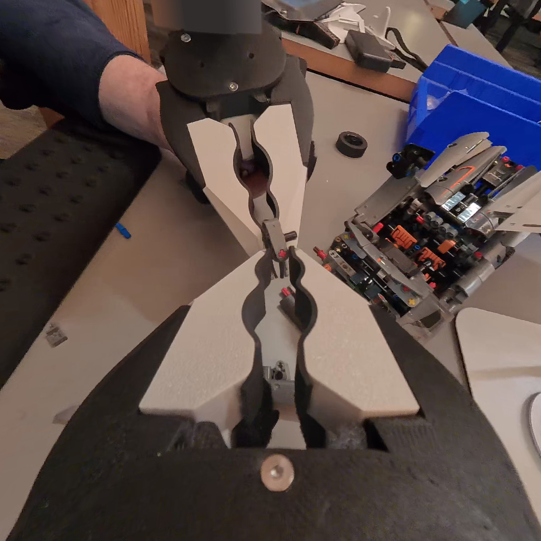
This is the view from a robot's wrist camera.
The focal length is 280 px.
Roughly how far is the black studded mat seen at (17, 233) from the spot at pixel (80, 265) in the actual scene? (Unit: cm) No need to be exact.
4 centimeters or so.
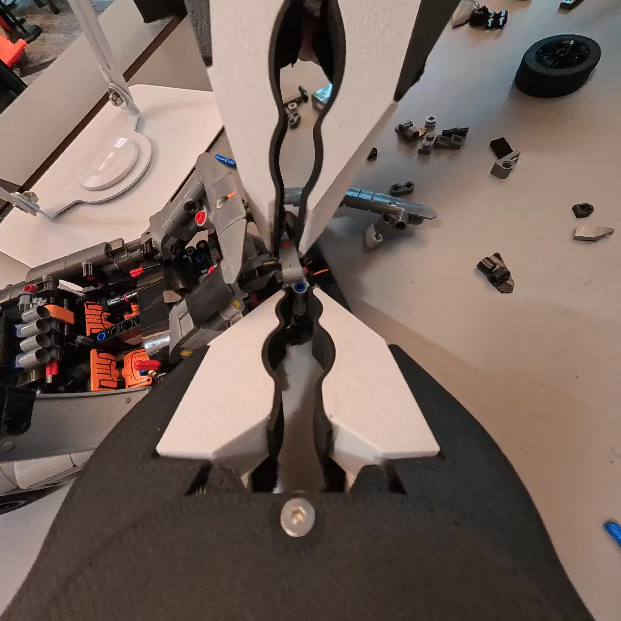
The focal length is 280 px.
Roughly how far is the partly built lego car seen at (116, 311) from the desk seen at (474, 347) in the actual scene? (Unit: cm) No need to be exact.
20 centimeters or so.
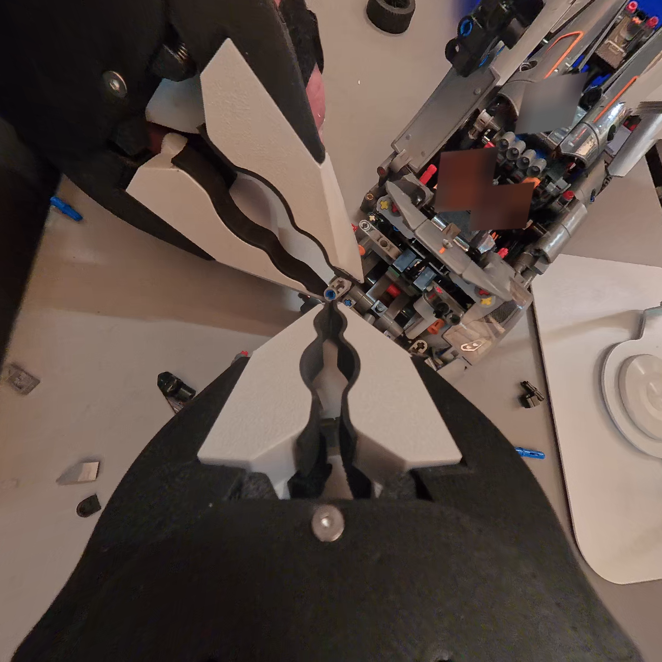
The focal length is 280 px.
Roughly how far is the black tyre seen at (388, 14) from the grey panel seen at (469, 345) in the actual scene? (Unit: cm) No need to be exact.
30 centimeters or so.
